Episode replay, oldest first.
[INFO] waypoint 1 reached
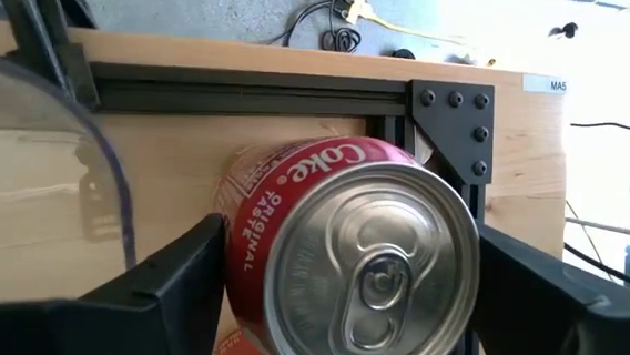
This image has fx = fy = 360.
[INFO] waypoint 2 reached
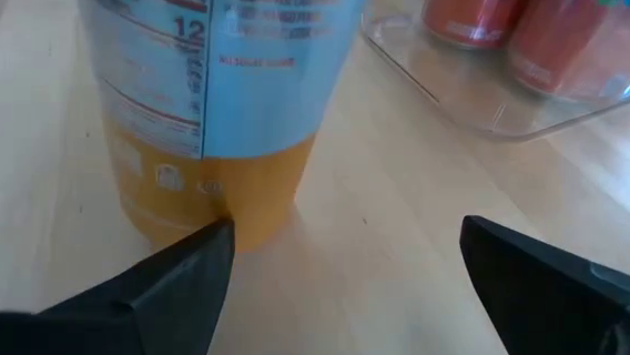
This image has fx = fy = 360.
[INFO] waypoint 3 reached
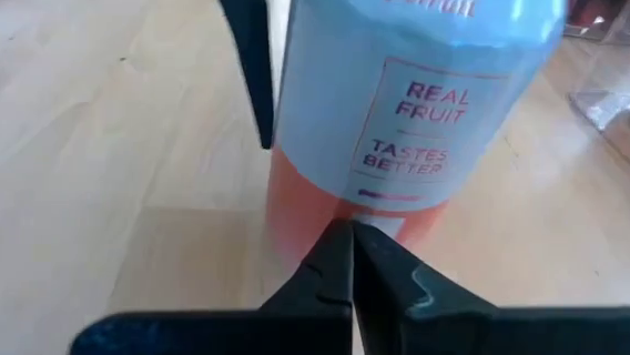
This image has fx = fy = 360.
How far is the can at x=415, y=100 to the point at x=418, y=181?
2.6 centimetres.
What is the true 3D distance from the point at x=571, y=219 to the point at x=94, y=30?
34.6 centimetres.
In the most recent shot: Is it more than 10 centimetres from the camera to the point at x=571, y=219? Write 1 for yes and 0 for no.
1
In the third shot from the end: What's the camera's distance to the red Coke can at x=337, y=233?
8.2 centimetres.
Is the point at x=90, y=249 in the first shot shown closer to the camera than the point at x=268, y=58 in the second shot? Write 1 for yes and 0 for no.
0
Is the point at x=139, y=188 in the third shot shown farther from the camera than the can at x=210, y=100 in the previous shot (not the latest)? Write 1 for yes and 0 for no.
1
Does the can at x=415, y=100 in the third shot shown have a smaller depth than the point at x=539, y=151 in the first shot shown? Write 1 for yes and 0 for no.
1
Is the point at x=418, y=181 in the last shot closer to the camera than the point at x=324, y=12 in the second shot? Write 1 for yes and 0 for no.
0
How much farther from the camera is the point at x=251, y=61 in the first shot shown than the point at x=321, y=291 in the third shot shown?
12.4 centimetres.
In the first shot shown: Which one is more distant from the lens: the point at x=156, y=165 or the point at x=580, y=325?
The point at x=156, y=165.
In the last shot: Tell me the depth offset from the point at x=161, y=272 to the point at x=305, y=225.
-2.5 centimetres.
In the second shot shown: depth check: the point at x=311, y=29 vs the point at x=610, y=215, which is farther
The point at x=610, y=215.
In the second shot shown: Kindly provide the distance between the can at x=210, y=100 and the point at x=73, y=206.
10.5 centimetres.
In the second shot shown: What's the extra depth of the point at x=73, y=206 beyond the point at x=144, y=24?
7.9 centimetres.
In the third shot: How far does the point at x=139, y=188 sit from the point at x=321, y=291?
13.9 centimetres.
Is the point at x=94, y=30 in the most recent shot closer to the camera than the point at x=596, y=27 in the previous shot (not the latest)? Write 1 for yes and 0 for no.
0
